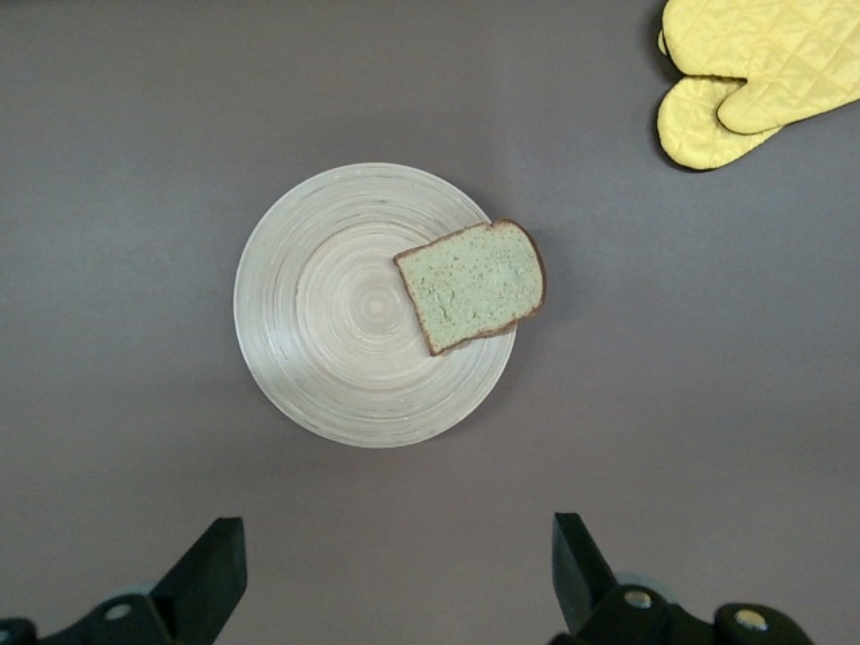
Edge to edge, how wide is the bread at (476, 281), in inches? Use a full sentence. The bread at (476, 281) measures 6 in across.
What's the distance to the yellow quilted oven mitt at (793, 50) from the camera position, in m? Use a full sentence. From the lens, the yellow quilted oven mitt at (793, 50) is about 0.52 m away.
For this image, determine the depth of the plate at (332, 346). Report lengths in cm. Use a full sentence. The distance from the camera to the plate at (332, 346) is 58 cm.
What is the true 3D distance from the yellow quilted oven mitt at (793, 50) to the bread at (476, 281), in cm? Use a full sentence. The straight-line distance between the yellow quilted oven mitt at (793, 50) and the bread at (476, 281) is 39 cm.
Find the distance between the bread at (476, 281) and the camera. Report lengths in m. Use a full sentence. The range from the camera to the bread at (476, 281) is 0.53 m.
